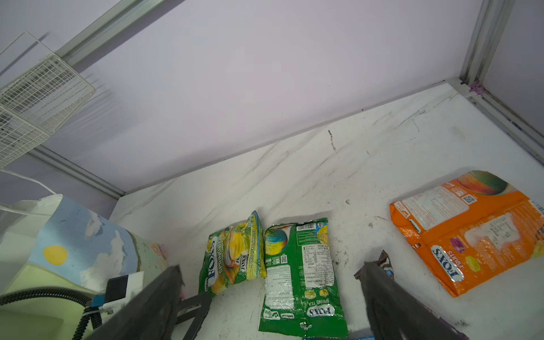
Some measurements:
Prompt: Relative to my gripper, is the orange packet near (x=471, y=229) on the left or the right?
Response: Right, no doubt.

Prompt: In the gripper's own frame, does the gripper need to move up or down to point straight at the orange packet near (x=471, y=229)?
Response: It's down in the gripper's frame.

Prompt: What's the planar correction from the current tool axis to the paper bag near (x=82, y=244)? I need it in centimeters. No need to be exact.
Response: It's 26 centimeters to the left and 13 centimeters down in the gripper's frame.

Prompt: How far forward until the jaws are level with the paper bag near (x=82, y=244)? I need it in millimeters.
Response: Roughly 134 millimeters ahead of the tips.

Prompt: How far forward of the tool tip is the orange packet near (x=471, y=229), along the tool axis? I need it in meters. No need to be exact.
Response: Roughly 0.13 meters ahead of the tips.

